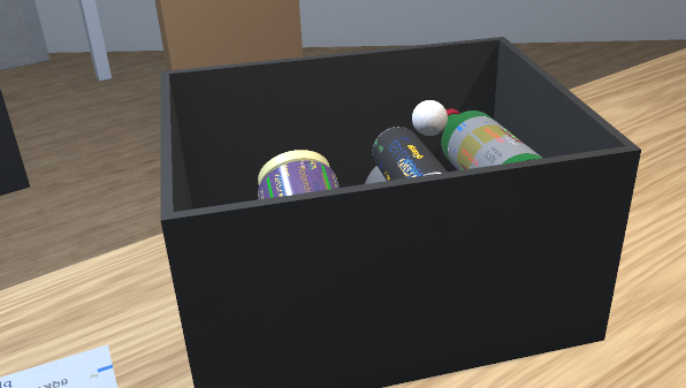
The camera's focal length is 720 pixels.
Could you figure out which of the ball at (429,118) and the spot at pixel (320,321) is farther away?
The ball at (429,118).

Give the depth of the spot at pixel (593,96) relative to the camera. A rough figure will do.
122 cm or so.

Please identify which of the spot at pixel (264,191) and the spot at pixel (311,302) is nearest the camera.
the spot at pixel (311,302)

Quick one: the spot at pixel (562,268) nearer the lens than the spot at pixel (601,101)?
Yes

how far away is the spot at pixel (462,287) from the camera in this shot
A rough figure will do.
The depth is 64 cm.

